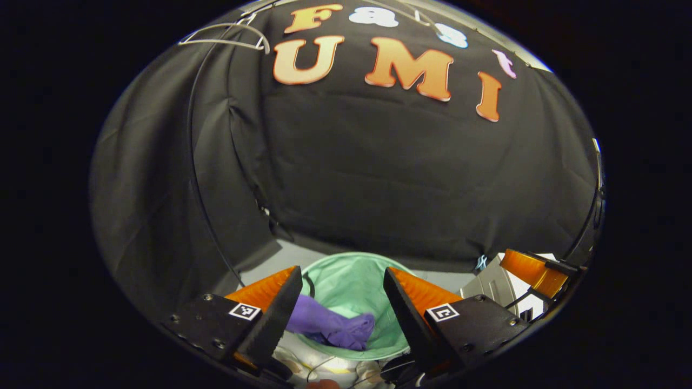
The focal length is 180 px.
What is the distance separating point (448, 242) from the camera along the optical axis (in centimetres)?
78.8

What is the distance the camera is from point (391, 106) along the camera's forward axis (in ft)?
1.857

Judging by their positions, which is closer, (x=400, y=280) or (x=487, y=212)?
(x=400, y=280)

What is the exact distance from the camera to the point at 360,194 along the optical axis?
778 mm

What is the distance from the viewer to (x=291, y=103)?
62.3 centimetres

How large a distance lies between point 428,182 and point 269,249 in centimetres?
89.6

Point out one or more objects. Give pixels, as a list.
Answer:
- round mint-green laundry hamper (346, 281)

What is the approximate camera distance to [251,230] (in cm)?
79.0

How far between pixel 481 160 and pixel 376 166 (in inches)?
19.62

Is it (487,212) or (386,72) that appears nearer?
(386,72)

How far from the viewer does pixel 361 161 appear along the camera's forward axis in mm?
701

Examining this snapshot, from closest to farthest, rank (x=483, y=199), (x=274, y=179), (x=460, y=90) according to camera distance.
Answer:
(x=460, y=90) → (x=483, y=199) → (x=274, y=179)

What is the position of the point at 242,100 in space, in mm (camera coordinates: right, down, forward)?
(-498, -526, 604)

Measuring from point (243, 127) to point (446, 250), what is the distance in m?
1.310

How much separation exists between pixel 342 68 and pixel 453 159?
626mm

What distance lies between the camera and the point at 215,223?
625 mm

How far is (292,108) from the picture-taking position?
635 mm

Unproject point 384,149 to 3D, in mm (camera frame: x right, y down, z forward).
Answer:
(156, -215, 660)
